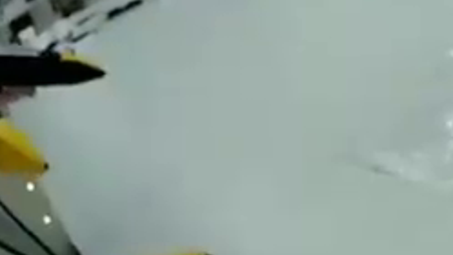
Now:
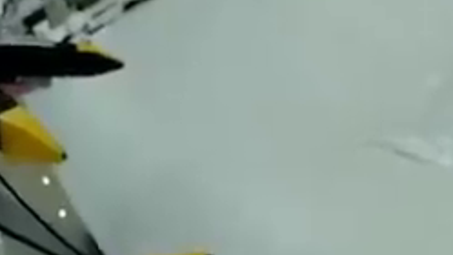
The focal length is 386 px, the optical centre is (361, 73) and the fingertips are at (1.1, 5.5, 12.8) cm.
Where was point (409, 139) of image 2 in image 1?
[385, 154]
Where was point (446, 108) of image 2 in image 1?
[424, 123]
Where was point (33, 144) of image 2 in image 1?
[17, 155]
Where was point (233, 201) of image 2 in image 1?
[214, 211]
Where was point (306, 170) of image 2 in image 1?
[285, 183]
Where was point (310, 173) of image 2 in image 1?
[288, 187]
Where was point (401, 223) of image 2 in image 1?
[376, 237]
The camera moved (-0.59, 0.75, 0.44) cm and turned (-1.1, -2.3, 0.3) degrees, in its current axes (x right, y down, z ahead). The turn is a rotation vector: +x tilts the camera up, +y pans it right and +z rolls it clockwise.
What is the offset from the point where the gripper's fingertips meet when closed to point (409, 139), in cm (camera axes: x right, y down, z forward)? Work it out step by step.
Match in image 1: (385, 154)
Lens distortion: small
Without the rotation = (385, 154) rotated by (1.1, 2.3, -0.3) degrees = (401, 146)
Parallax in x = 401 - 409 = -8 px, too small to triangulate
Depth by eye ~ 33.5 cm
Right of the camera = (x - centre x) * depth / focal length = (409 - 361) * 33.5 / 386 = 4.2 cm
Down from the camera = (y - centre y) * depth / focal length = (139 - 73) * 33.5 / 386 = 5.7 cm
Offset = (right, down, depth) - fingertips = (4.2, 5.7, 33.5) - (1.1, 5.5, 12.8) = (3.1, 0.2, 20.7) cm
Between the fingers? no
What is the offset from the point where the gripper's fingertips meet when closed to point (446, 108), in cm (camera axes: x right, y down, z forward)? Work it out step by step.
Match in image 1: (424, 123)
Lens distortion: small
Without the rotation = (424, 123) rotated by (1.1, 2.3, -0.3) degrees = (440, 115)
Parallax in y = 115 - 108 = 7 px, too small to triangulate
Depth by eye ~ 36.2 cm
Right of the camera ~ 8.1 cm
Down from the camera ~ 3.4 cm
Offset = (right, down, depth) - fingertips = (8.1, 3.4, 36.2) - (1.1, 5.5, 12.8) = (7.0, -2.1, 23.4) cm
Between the fingers? no
